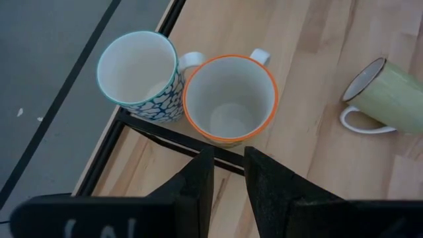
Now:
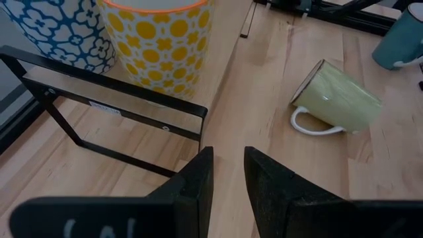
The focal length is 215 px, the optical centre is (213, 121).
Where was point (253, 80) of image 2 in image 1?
[305, 73]
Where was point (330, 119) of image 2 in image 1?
[383, 120]
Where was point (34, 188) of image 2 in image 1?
[138, 177]
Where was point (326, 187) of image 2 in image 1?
[366, 183]
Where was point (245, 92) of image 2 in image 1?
[296, 87]
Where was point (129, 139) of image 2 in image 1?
hidden
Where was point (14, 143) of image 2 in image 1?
[117, 143]
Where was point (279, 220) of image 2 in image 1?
on the gripper
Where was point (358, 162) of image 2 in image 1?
[406, 160]
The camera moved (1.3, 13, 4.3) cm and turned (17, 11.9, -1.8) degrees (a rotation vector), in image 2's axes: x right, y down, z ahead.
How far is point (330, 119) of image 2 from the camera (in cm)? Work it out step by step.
In image 1: (383, 120)
Lens distortion: small
Without the rotation = (383, 120) rotated by (-17, -11.9, 1.8) degrees = (324, 186)
Disparity in y = 186 - 119 = 67 px
Pixels from centre = 186 - 121 = 65 px
Depth = (focal length * move down - pixels from centre * move ahead) / disparity = (215 * 13 - 65 * 4.3) / 67 = (2795 - 279.5) / 67 = 2515.5 / 67 = 37.5 cm
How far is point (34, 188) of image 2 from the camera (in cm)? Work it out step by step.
In image 1: (138, 177)
Lens distortion: small
Without the rotation = (138, 177) rotated by (-17, -11.9, 1.8) degrees = (63, 261)
Disparity in y = 261 - 188 = 73 px
Pixels from centre = 261 - 121 = 140 px
Depth = (focal length * move down - pixels from centre * move ahead) / disparity = (215 * 13 - 140 * 4.3) / 73 = (2795 - 602) / 73 = 2193 / 73 = 30.0 cm
